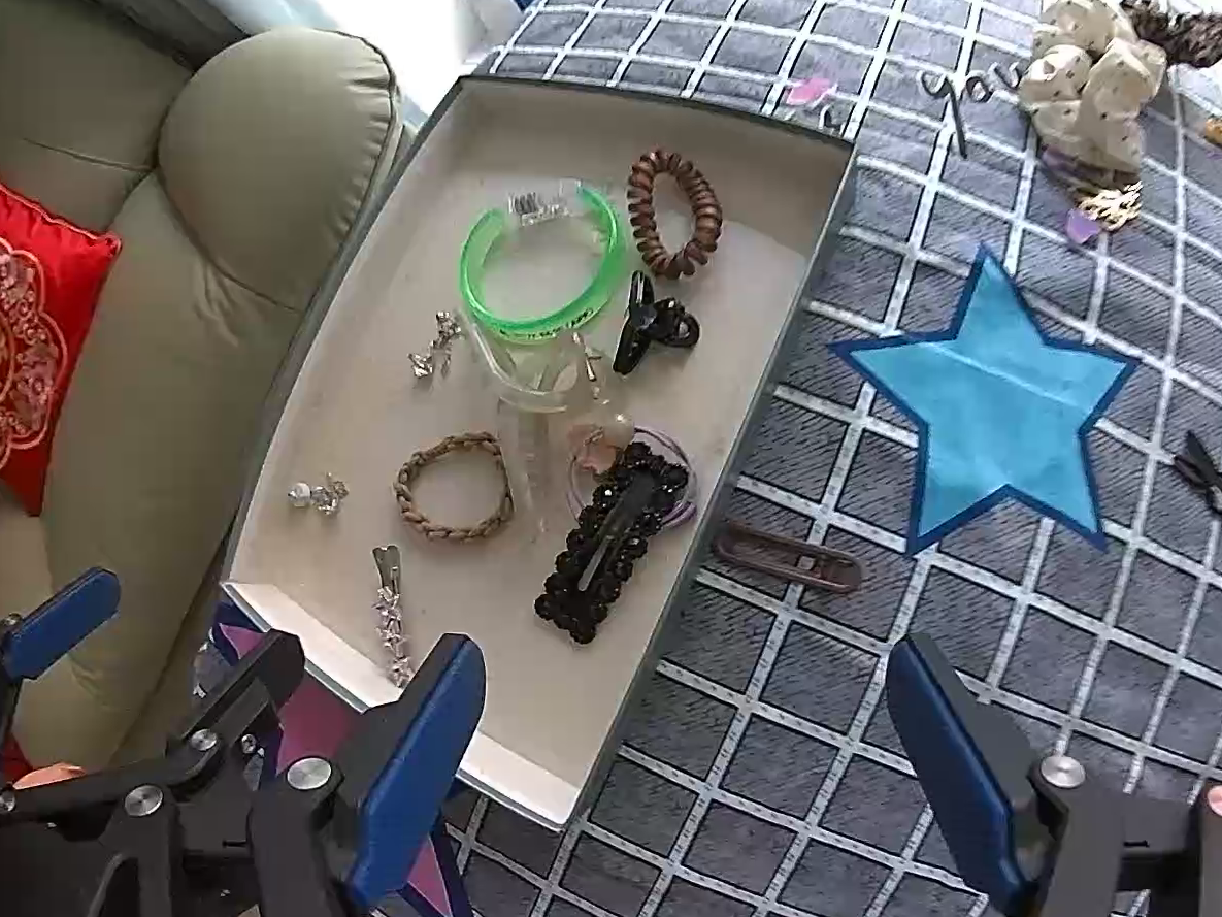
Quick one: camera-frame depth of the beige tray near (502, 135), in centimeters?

around 29.4 centimeters

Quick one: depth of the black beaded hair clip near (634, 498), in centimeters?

around 24.6 centimeters

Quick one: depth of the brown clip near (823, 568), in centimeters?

around 23.7 centimeters

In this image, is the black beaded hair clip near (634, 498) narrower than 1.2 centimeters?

nope

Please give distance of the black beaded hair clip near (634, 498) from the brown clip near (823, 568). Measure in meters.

around 0.078 meters

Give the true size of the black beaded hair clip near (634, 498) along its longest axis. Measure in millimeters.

around 79 millimeters

